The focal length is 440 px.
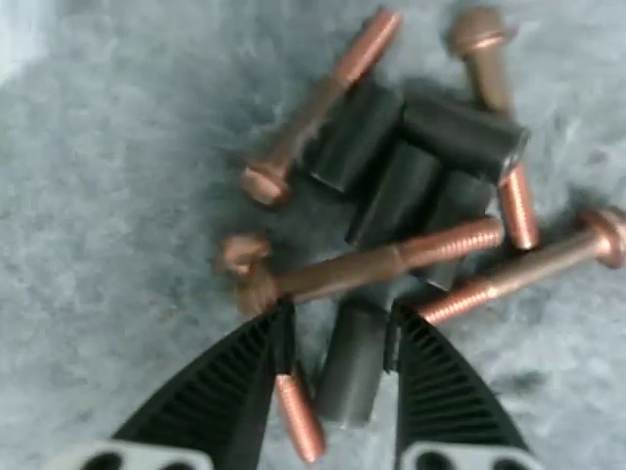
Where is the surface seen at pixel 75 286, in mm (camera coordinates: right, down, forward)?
(-80, 16, 142)

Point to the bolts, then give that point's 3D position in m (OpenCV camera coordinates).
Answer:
[381,265], at (0.017, 0.009, 0.127)

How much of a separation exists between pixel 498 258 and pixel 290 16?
4.10 inches

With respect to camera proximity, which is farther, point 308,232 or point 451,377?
point 308,232

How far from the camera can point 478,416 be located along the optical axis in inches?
3.44

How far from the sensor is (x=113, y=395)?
0.465ft

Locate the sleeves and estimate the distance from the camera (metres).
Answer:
(460, 132), 0.130 metres

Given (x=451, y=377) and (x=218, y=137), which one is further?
(x=218, y=137)

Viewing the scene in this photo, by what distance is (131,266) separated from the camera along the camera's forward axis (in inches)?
5.60

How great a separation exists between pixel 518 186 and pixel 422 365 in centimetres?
7.1

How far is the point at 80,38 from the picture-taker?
0.472 ft

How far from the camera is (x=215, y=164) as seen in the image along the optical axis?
0.14 m

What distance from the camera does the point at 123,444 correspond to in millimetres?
72

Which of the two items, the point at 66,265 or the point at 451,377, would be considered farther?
the point at 66,265

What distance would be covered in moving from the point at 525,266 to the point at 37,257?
0.510 feet

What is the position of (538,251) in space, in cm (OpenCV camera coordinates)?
(6.8, 0.5, 14.1)

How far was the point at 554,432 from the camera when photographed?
141mm

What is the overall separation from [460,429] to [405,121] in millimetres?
88

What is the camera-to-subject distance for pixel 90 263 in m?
0.14
